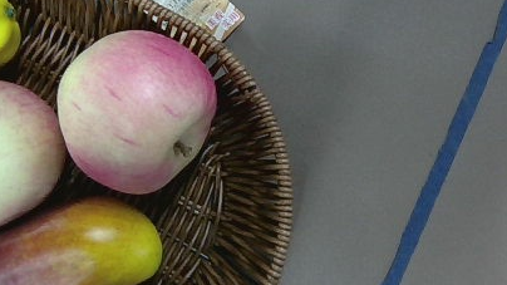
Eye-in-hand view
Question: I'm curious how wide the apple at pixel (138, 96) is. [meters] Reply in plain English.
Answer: Roughly 0.078 metres.

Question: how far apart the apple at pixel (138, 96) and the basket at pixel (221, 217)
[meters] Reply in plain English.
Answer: About 0.108 metres, straight-line.

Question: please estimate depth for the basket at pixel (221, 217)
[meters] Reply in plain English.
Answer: 0.344 metres from the camera.

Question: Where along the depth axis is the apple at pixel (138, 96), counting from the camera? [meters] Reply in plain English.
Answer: I'd say 0.274 metres.

